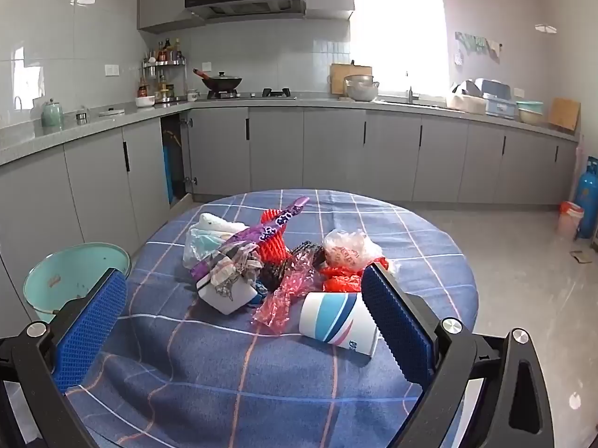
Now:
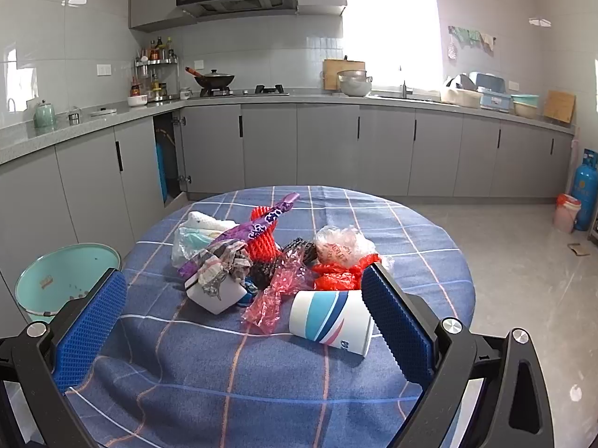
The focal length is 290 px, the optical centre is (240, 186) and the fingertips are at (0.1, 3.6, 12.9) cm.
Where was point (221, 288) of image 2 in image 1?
[233, 288]
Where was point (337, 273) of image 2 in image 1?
[345, 276]
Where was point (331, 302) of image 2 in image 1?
[340, 304]
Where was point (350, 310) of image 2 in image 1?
[359, 312]
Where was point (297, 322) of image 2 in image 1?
[307, 322]
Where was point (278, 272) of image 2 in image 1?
[288, 274]
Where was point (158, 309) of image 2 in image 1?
[169, 309]
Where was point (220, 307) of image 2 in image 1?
[231, 308]
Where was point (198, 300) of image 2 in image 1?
[209, 301]
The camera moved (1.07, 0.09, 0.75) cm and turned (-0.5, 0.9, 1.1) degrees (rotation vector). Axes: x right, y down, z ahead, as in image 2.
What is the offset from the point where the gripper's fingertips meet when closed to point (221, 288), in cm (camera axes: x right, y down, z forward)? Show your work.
In image 1: (233, 288)
Lens distortion: small
With the camera's turn undone = (233, 288) rotated by (0.5, -0.9, -1.1) degrees = (230, 285)
Parallax in x = 230 - 221 = 9 px, too small to triangulate
Depth by eye: about 31.7 cm
Right of the camera: about -2.1 cm
Down from the camera: about 11.6 cm
From the fingertips = (right, down, depth) - fingertips = (-2.1, 11.6, 31.7) - (0.1, 3.6, 12.9) = (-2.2, 8.0, 18.8) cm
Between the fingers? no
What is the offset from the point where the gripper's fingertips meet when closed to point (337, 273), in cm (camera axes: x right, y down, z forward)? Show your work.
In image 1: (345, 276)
Lens distortion: small
With the camera's turn undone = (345, 276) rotated by (0.5, -0.9, -1.1) degrees = (341, 271)
Parallax in x = 341 - 337 = 4 px, too small to triangulate
Depth by eye: about 34.4 cm
Right of the camera: about 12.4 cm
Down from the camera: about 11.2 cm
From the fingertips = (right, down, depth) - fingertips = (12.4, 11.2, 34.4) - (0.1, 3.6, 12.9) = (12.3, 7.6, 21.5) cm
Between the fingers? no
